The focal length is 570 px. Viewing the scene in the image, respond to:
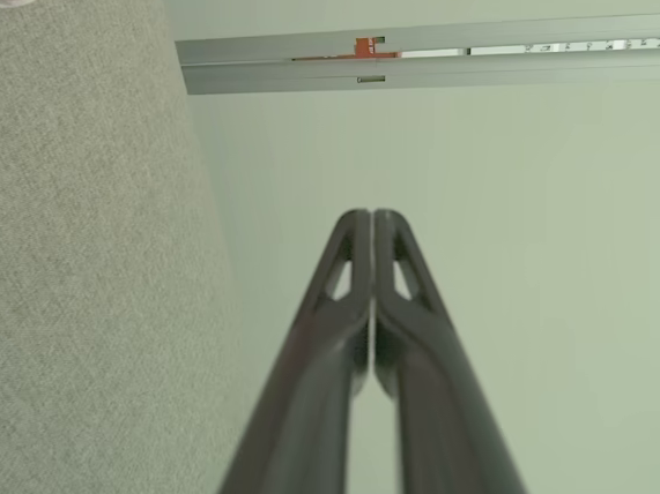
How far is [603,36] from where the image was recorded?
630mm

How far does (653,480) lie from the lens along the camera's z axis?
1096mm

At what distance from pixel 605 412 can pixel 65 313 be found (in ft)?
3.268

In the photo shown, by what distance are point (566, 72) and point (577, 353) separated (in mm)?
481

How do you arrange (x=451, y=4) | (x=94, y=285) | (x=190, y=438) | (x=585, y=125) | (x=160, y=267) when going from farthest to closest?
(x=585, y=125) > (x=451, y=4) > (x=190, y=438) > (x=160, y=267) > (x=94, y=285)

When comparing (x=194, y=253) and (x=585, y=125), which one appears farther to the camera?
(x=585, y=125)

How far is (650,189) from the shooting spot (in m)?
0.738

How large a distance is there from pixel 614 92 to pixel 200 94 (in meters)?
0.521

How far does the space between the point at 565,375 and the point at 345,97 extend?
60.7 centimetres

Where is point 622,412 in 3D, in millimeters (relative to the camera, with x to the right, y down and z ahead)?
(514, 291, 991)

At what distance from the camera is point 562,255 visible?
813mm

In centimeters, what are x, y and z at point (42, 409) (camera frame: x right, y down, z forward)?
(-11.3, 6.3, 22.9)

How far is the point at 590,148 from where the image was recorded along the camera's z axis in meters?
0.713

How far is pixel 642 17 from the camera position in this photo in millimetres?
613

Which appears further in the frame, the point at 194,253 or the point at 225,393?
the point at 225,393

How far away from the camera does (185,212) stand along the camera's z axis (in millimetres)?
371

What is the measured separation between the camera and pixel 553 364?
937mm

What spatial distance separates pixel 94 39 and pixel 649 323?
2.920 feet

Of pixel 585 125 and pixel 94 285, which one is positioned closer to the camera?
pixel 94 285

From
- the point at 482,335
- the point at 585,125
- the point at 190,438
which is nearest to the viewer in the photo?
the point at 190,438

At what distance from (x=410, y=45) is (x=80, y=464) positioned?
1.861 ft

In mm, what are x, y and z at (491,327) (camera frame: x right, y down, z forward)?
(259, 127, 904)

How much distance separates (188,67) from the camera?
70.3 centimetres
